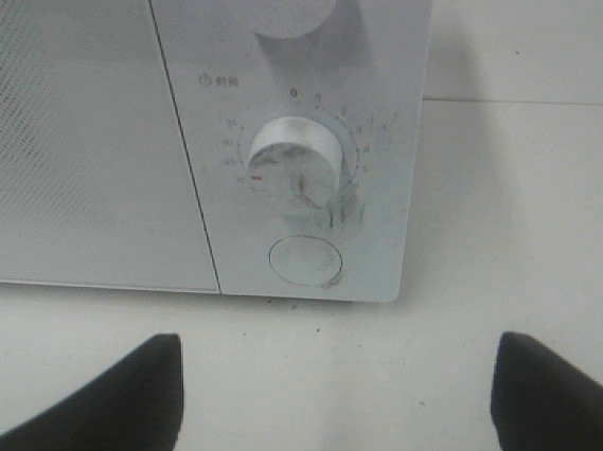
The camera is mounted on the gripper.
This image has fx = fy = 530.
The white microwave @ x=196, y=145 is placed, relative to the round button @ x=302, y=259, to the left in this shot.
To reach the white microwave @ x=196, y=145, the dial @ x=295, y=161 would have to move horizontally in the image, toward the left.
